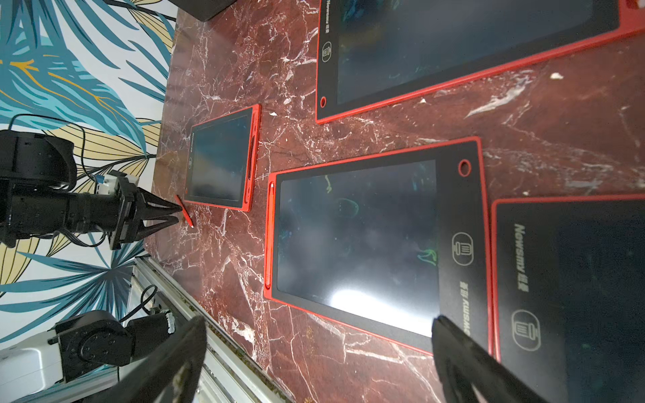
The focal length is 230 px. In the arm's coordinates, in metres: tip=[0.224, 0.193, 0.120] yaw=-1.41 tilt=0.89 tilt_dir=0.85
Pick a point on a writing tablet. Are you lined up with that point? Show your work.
Writing tablet: pixel (567, 244)
Where the gripper would land if it went straight down: (402, 288)
Offset right in the image ≈ 0.093 m
Offset up in the image ≈ 0.034 m
Image right, in the arm's axes = (cos(yaw), sin(yaw)) = (cos(-1.41), sin(-1.41)) = (0.160, -0.987)
Image up, in the arm's axes = (-sin(yaw), cos(yaw)) = (0.987, 0.160)
Move = offset right * image right + offset up * image up = 0.093 * (0.160, -0.987) + 0.034 * (0.987, 0.160) = (0.048, -0.086) m
Goal = tip + move = (0.224, 0.193) + (0.048, -0.086) = (0.272, 0.107) m
Distance to move = sqrt(0.048^2 + (-0.086)^2) = 0.098 m
Lined up (within 0.02 m)? 0.098 >= 0.02, so no
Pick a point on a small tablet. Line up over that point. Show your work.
Small tablet: pixel (222, 154)
Where the gripper would land if it went straight down: (402, 288)
Offset right in the image ≈ -0.278 m
Offset up in the image ≈ 0.164 m
Image right, in the arm's axes = (cos(yaw), sin(yaw)) = (cos(-1.41), sin(-1.41)) = (0.160, -0.987)
Image up, in the arm's axes = (-sin(yaw), cos(yaw)) = (0.987, 0.160)
Move = offset right * image right + offset up * image up = -0.278 * (0.160, -0.987) + 0.164 * (0.987, 0.160) = (0.117, 0.301) m
Goal = tip + move = (0.224, 0.193) + (0.117, 0.301) = (0.341, 0.494) m
Distance to move = sqrt(0.117^2 + 0.301^2) = 0.323 m
Already lined up (within 0.02 m)? 0.323 >= 0.02, so no
